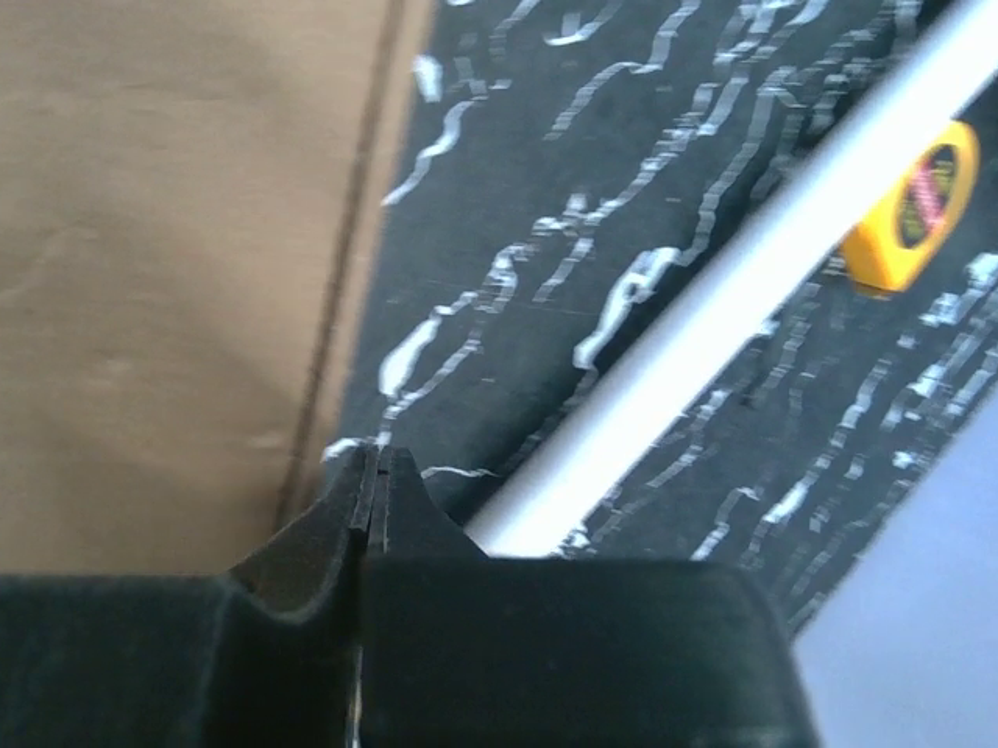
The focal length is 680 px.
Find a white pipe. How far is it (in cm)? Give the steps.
Location: (838, 167)
Edges: (736, 237), (793, 291)
Apparent size = sqrt((793 - 736)^2 + (291 - 237)^2) = 79 px
Physical size: about 2.6 cm
Depth = focal length * physical size / apparent size = 680 * 2.6 / 79 = 22.4 cm
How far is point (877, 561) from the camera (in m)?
0.412
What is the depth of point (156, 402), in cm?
16.6
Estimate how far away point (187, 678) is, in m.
0.031
